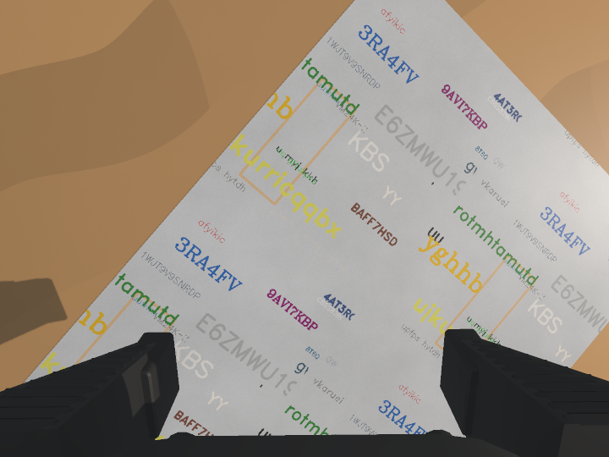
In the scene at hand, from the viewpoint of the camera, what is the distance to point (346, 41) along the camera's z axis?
194mm

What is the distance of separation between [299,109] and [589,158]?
0.498 ft

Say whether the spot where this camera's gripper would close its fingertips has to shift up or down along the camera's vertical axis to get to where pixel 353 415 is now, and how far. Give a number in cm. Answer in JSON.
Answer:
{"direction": "down", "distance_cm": 5.9}

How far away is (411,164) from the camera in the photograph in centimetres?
20.4

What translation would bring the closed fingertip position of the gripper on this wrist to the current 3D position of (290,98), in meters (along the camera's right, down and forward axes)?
(-0.008, -0.094, 0.081)

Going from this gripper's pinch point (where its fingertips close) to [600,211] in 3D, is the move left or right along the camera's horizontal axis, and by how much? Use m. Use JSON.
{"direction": "right", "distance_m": 0.153}

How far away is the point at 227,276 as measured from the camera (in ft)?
0.642

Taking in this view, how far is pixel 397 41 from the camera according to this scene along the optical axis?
197 mm

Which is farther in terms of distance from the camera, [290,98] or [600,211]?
[600,211]

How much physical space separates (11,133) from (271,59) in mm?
114

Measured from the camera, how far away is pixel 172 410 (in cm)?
19.8

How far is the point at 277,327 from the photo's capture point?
7.93 inches

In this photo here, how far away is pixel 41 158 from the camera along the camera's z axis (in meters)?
0.180

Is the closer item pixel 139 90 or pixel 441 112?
pixel 139 90

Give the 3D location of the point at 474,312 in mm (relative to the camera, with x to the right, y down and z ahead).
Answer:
(86, 43, 216)

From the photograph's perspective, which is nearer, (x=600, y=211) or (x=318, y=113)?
(x=318, y=113)

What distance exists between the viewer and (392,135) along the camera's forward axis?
0.660ft

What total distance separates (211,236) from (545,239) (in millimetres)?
169

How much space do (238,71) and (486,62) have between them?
0.119m

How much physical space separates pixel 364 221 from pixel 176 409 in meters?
0.125

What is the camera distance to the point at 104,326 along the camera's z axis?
0.622 feet

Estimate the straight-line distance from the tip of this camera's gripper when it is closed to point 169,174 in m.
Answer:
0.114

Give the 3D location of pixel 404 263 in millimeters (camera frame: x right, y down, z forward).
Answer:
(49, 17, 208)

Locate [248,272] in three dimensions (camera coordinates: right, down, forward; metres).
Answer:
(-0.026, 0.020, 0.197)

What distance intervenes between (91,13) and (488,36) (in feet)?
0.589
